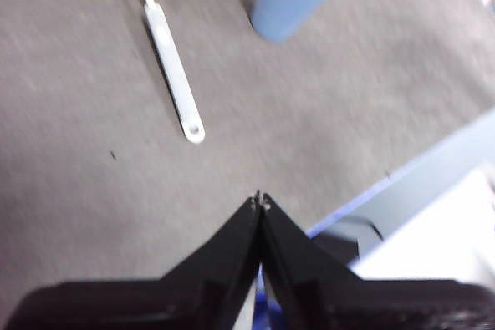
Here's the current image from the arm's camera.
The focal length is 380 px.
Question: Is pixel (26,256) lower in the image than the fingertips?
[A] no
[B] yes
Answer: [B]

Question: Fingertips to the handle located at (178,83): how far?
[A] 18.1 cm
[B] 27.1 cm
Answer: [B]

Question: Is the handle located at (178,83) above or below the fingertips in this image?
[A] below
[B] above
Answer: [B]

